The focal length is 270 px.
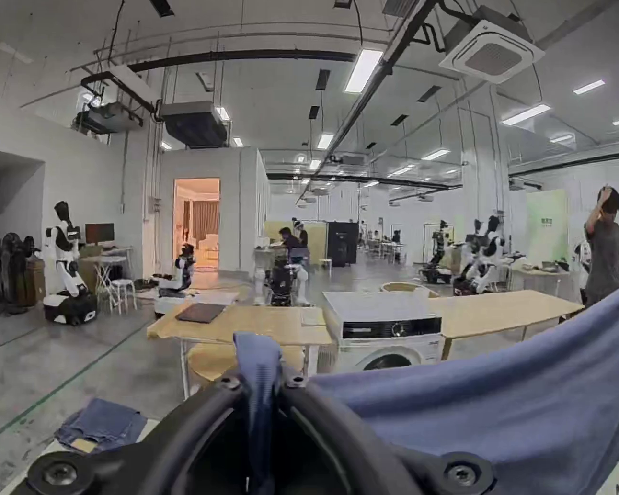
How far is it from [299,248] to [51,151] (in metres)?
5.321

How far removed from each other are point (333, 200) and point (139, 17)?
22.794 ft

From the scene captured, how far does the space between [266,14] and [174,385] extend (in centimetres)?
571.9

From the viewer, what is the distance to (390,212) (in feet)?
27.329

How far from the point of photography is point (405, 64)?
5405 millimetres

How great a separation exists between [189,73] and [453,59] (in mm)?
5926

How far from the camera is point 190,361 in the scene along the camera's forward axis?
148.7 centimetres

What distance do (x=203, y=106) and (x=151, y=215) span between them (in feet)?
8.816

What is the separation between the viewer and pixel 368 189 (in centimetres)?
825.7

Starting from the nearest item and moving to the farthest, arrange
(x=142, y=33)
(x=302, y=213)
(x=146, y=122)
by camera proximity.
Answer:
(x=142, y=33)
(x=146, y=122)
(x=302, y=213)

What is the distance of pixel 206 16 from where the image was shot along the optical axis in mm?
3592

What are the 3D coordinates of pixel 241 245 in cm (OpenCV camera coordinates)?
(-152.7, -4.8, 599.4)

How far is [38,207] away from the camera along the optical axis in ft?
9.155

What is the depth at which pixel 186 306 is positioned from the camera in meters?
1.632

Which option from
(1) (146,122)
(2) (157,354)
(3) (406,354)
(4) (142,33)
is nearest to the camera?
(3) (406,354)

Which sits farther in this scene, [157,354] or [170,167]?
[170,167]

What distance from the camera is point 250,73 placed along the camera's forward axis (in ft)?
19.107

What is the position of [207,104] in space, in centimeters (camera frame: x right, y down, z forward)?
(-174.3, -259.7, 422.1)

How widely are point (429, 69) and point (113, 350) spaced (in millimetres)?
8019

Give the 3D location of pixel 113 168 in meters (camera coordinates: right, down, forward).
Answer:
(-4.143, -1.734, 4.648)

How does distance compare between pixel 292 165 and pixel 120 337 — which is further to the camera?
pixel 292 165

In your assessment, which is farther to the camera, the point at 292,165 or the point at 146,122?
the point at 292,165

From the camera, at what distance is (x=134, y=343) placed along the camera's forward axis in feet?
7.614
